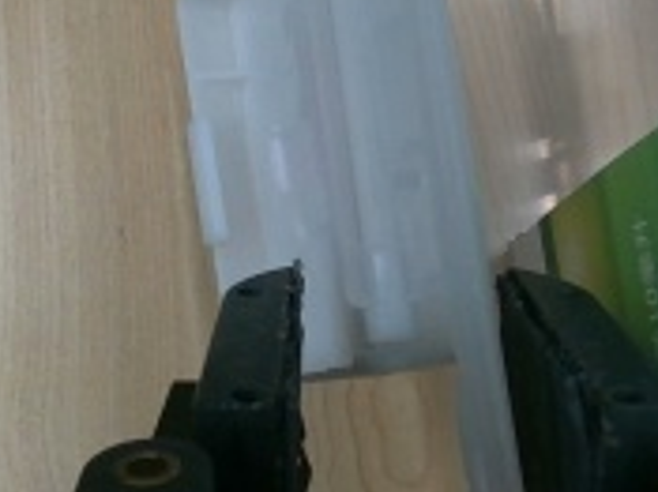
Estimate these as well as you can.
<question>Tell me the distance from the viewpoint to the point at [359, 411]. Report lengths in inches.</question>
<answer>6.8 in</answer>
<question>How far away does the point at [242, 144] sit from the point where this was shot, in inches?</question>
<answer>5.1 in</answer>
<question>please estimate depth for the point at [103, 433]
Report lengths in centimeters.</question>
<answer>17.7 cm</answer>
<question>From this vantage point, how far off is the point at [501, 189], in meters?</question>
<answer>0.179 m</answer>
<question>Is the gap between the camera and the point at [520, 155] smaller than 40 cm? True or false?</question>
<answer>true</answer>
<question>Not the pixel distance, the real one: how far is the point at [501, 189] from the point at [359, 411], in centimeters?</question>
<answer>5.7 cm</answer>
